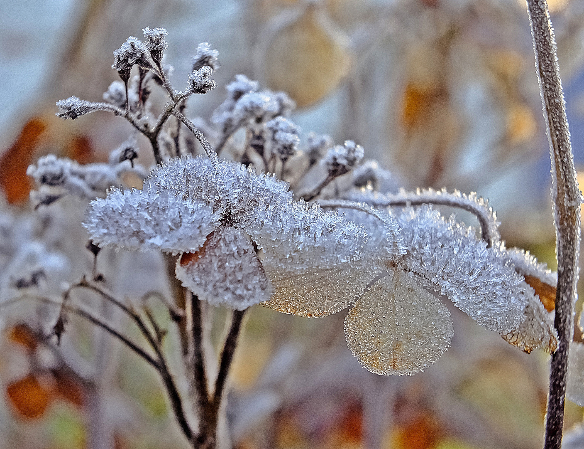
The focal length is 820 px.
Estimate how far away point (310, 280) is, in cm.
10.6
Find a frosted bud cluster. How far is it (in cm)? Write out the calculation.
Pixel: (74, 178)
Endpoints: (28, 175), (143, 173)
Apparent span = √((143 - 28)² + (175 - 173)²) = 115 px
Actual span ≈ 1.7 cm
Distance = focal length × actual span / apparent span = 820 × 1.7 / 115 = 12.1 cm
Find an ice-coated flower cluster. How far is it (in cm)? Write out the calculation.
Pixel: (323, 259)
Endpoints: (91, 203), (551, 325)
Apparent span = √((551 - 91)² + (325 - 203)²) = 476 px
Actual span ≈ 6.2 cm
Distance = focal length × actual span / apparent span = 820 × 6.2 / 476 = 10.7 cm
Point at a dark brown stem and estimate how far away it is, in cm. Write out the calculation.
Pixel: (199, 358)
Endpoints: (194, 295), (202, 432)
Apparent span = √((202 - 194)² + (432 - 295)²) = 137 px
Actual span ≈ 2.1 cm
Distance = focal length × actual span / apparent span = 820 × 2.1 / 137 = 12.6 cm
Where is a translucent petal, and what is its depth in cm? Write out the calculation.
Pixel: (149, 221)
Endpoints: (85, 217), (216, 224)
Apparent span = √((216 - 85)² + (224 - 217)²) = 131 px
Actual span ≈ 1.6 cm
Distance = focal length × actual span / apparent span = 820 × 1.6 / 131 = 10.0 cm
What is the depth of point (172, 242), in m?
0.10
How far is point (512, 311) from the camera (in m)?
0.11
